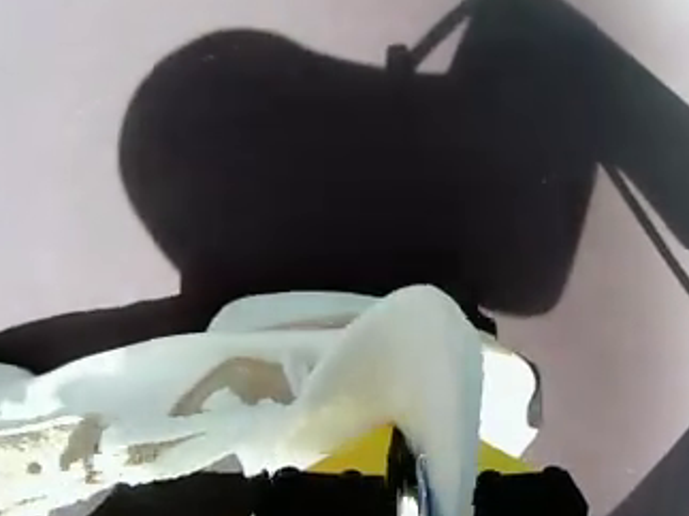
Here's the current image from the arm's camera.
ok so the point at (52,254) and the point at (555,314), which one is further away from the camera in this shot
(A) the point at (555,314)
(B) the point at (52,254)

A

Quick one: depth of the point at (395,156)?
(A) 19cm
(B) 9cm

A

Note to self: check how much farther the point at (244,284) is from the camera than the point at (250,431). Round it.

3cm

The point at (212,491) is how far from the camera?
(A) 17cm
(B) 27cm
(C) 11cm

A

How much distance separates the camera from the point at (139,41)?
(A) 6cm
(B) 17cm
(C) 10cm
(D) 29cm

B

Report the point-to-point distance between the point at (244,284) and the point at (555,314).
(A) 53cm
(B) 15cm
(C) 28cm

B

